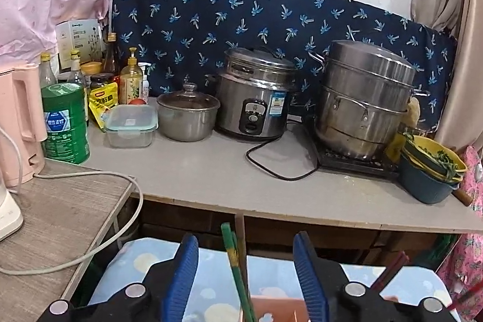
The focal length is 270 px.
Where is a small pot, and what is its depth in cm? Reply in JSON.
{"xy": [189, 112], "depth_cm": 71.5}
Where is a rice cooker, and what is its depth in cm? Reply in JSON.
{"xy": [257, 82], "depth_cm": 73.2}
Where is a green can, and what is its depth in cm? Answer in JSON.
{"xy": [62, 100], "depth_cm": 47.4}
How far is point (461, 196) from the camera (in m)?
0.731
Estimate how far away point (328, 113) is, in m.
0.738
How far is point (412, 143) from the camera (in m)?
0.687
